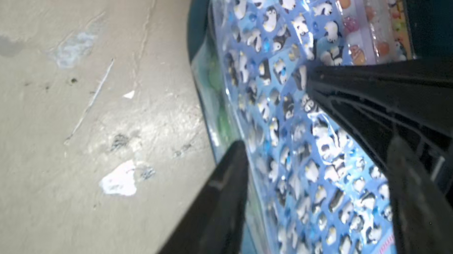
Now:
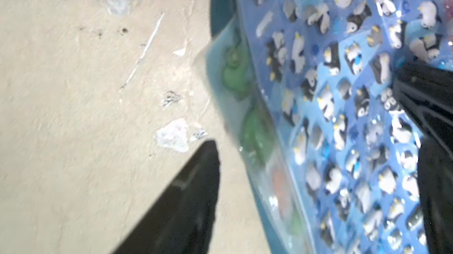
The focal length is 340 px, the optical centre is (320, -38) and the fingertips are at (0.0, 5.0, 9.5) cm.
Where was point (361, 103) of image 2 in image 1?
[287, 107]
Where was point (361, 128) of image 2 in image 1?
[289, 128]
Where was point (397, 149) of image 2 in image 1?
[317, 143]
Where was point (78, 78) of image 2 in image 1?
[19, 137]
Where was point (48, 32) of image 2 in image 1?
out of view
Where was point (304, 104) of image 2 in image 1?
[250, 107]
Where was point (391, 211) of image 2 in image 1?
[317, 197]
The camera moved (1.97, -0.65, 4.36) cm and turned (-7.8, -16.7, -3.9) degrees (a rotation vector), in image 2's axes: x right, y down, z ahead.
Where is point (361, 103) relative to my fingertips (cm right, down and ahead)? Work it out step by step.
Match in image 1: (287, 107)
Lens distortion: small
Corrected for the turn = (287, 107) rotated by (7.8, 16.7, 3.9) degrees = (378, 57)
Disparity in y = 57 - 103 = -46 px
Pixels from centre = 57 - (-38) = 95 px
Depth = (focal length * move down - pixels from centre * move ahead) / disparity = (340 * (-0.65) - 95 * 4.36) / (-46) = (-221 - 414.2) / (-46) = -635.2 / (-46) = 13.8 cm
Right of the camera ~ 1.6 cm
Down from the camera ~ 5.4 cm
Offset = (right, down, depth) - fingertips = (1.6, 5.4, 13.8) - (0.0, 5.0, 9.5) = (1.6, 0.4, 4.3) cm
Between the fingers? no
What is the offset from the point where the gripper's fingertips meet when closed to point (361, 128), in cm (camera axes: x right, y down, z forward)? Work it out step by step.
Match in image 1: (289, 128)
Lens distortion: small
Corrected for the turn = (289, 128) rotated by (7.8, 16.7, 3.9) degrees = (379, 76)
Disparity in y = 76 - 128 = -52 px
Pixels from centre = 76 - (-38) = 114 px
Depth = (focal length * move down - pixels from centre * move ahead) / disparity = (340 * (-0.65) - 114 * 4.36) / (-52) = (-221 - 497.04) / (-52) = -718.04 / (-52) = 13.8 cm
Right of the camera ~ 1.7 cm
Down from the camera ~ 6.4 cm
Offset = (right, down, depth) - fingertips = (1.7, 6.4, 13.8) - (0.0, 5.0, 9.5) = (1.7, 1.4, 4.3) cm
Between the fingers? no
